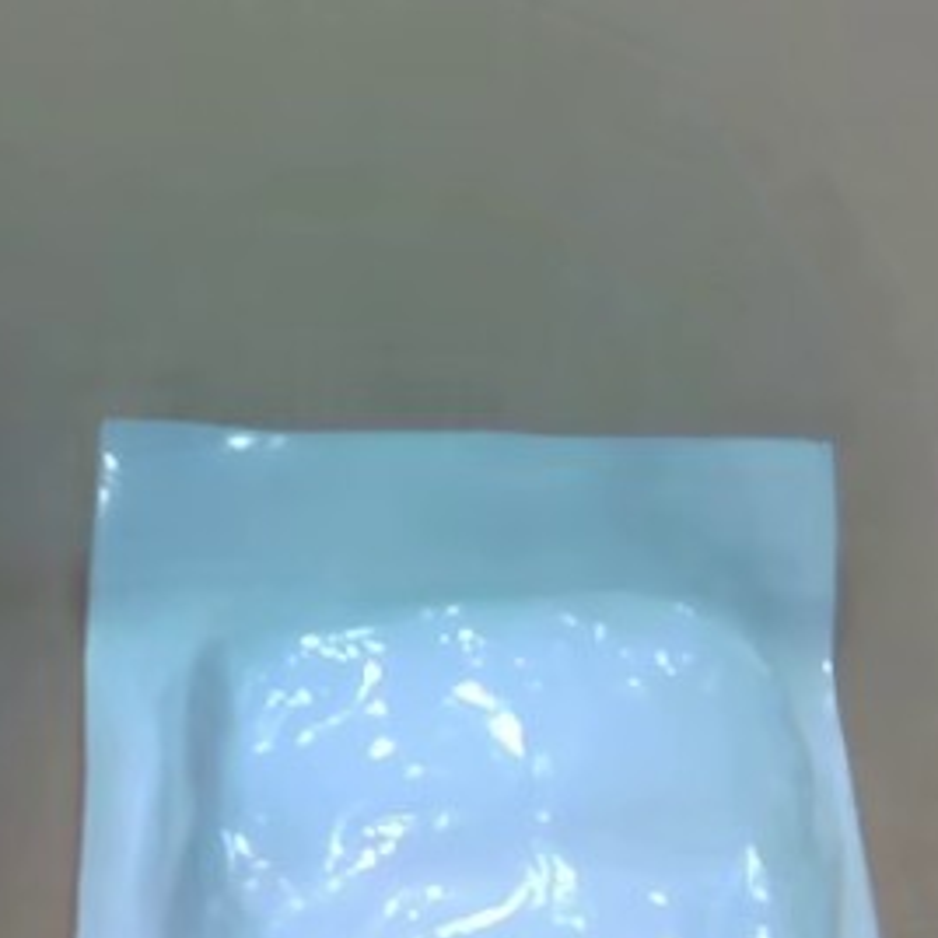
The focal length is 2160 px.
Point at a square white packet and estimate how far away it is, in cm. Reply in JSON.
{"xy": [467, 789], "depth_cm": 17.0}
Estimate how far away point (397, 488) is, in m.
0.207
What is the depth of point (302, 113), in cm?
24.9
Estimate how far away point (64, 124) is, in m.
0.246
